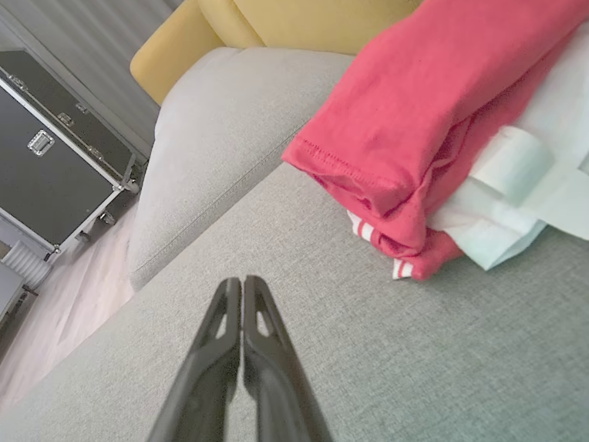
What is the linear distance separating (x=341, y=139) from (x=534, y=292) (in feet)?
0.38

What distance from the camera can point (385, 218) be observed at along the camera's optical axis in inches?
7.40

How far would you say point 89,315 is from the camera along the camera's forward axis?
63.28 inches

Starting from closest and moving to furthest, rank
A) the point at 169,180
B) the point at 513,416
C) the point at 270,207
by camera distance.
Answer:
the point at 513,416
the point at 270,207
the point at 169,180

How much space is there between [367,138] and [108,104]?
3.67 metres

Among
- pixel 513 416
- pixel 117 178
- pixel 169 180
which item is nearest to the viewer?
pixel 513 416

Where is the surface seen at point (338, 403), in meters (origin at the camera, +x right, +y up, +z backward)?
(0.020, -0.081, -0.167)

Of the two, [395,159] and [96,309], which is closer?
[395,159]

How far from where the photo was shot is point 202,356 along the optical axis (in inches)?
2.83

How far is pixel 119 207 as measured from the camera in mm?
2791

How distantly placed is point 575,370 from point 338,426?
0.09m

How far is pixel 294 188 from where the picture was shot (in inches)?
13.48

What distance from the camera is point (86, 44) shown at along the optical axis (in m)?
3.08

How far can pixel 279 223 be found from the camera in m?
0.31

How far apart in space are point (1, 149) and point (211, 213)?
238.7cm

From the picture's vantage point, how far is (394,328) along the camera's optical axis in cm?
17.9

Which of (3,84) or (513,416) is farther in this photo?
(3,84)

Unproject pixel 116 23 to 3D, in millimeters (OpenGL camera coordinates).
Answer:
(-1465, 1637, -3093)

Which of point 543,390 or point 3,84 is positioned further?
point 3,84

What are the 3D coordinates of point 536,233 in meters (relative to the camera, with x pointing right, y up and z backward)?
(0.098, -0.006, -0.169)

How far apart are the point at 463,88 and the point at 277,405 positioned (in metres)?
0.16

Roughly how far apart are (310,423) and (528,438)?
0.11 metres

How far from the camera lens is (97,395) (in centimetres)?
28.8
